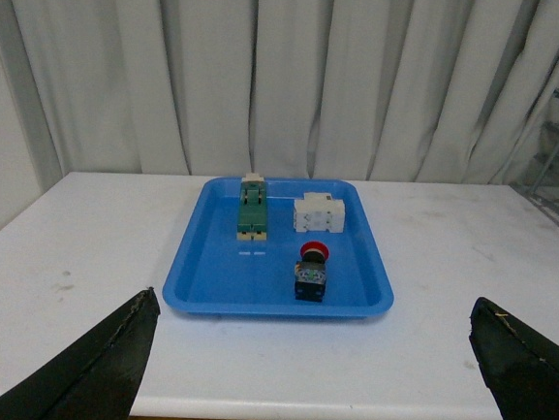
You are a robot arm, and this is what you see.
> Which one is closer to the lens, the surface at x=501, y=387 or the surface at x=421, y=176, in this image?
The surface at x=501, y=387.
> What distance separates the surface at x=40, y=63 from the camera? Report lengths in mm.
652 millimeters.
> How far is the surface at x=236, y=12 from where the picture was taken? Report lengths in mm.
593 millimeters.
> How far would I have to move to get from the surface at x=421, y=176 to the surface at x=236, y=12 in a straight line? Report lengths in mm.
453 millimeters.
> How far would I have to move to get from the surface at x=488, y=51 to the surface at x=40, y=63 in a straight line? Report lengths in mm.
742 millimeters.
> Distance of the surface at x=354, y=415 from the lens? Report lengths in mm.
355 millimeters.
